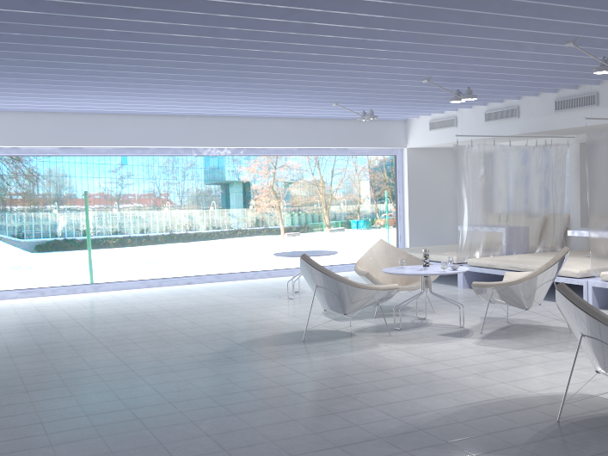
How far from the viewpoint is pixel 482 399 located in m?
4.56

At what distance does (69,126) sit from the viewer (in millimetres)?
10408

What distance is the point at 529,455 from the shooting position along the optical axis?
3565 mm

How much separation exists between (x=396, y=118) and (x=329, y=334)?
6370 millimetres

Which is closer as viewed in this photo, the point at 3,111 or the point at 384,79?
the point at 384,79

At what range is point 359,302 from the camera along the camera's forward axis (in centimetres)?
656

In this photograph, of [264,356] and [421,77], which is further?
[421,77]

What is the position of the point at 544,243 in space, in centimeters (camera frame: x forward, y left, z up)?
(1032, -331, -22)

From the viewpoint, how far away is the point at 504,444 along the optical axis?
3.74 m

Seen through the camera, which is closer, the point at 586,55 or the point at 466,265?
the point at 586,55

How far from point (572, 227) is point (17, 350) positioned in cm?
747

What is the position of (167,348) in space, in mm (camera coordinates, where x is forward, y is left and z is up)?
(6520, 1152, -1022)

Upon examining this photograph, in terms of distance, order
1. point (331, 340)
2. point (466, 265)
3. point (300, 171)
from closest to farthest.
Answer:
point (331, 340), point (466, 265), point (300, 171)

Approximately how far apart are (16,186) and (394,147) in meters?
5.91

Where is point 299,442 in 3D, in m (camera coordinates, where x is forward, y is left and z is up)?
(3.91, 0.02, -1.10)

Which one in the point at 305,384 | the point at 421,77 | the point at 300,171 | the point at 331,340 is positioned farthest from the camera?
the point at 300,171

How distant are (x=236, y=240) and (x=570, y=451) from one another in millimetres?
10061

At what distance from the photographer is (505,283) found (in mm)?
6384

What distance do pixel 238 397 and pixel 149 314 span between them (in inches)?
153

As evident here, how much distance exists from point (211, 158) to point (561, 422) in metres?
9.78

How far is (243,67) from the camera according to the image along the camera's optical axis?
7313 millimetres

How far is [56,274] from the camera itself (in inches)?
477

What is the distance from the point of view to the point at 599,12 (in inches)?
216
